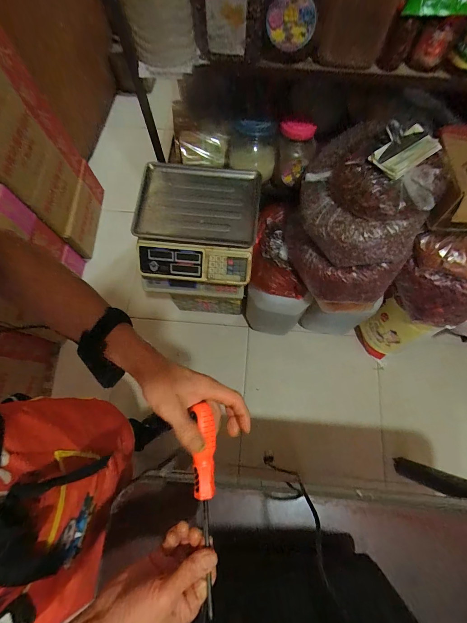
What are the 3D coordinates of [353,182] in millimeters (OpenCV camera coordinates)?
(294, -314, 713)

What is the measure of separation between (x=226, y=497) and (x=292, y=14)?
993 mm

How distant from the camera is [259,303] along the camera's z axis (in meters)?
1.040

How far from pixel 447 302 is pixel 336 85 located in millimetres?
773

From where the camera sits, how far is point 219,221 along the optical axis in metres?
0.827

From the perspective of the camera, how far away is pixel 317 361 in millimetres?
1419

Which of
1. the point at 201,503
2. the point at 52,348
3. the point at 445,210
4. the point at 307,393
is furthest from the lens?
the point at 307,393

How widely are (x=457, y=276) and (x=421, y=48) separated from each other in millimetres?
546

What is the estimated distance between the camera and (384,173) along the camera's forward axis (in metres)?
0.676

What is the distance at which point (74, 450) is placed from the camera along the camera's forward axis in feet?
1.520

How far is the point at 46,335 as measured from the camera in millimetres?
1247

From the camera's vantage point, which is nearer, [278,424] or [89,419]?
[89,419]

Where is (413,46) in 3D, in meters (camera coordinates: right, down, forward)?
(0.411, -0.604, 0.666)

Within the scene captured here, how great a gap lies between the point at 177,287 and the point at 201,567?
2.446 ft

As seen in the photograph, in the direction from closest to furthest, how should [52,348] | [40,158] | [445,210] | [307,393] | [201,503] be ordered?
[201,503] → [445,210] → [40,158] → [52,348] → [307,393]

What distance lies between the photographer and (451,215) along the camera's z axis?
0.702 meters

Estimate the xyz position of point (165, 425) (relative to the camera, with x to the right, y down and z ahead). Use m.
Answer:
(-0.271, 0.455, 1.171)

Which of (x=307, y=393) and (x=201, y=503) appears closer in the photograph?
(x=201, y=503)

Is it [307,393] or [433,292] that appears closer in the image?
[433,292]

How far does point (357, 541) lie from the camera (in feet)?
1.606

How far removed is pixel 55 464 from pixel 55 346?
0.998m

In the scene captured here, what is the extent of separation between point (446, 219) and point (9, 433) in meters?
0.953

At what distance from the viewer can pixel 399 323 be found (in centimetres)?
106.0
